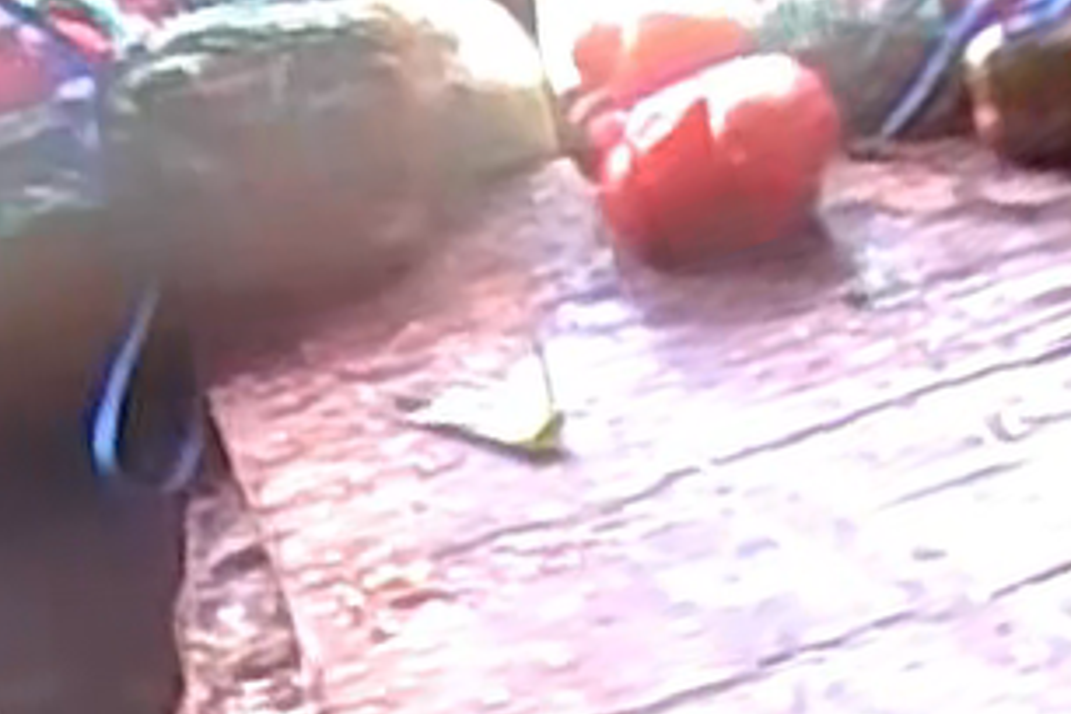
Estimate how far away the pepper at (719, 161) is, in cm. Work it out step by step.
Endpoints: (601, 155), (835, 155)
Physical span ≈ 10.2 cm
Apparent span = 835 − 601 = 234 px
Focal length ≈ 2390 px
Depth = focal length × physical span ÷ apparent span = 2390 × 10.2 ÷ 234 = 104.2 cm
